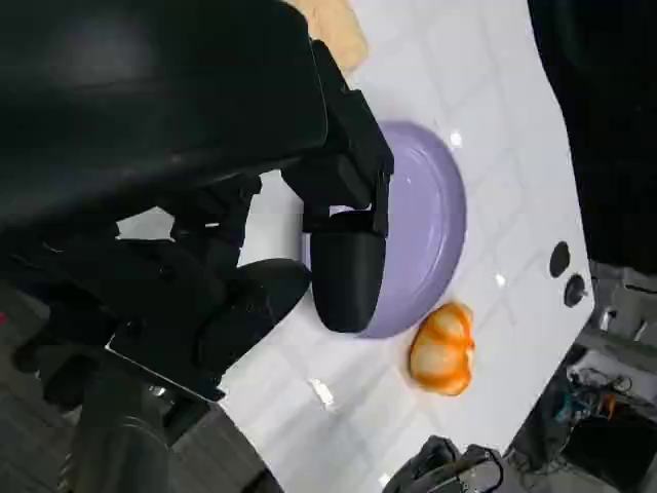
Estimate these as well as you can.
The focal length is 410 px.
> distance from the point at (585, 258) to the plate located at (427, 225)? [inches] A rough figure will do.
17
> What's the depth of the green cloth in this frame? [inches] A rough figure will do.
Green cloth not visible.
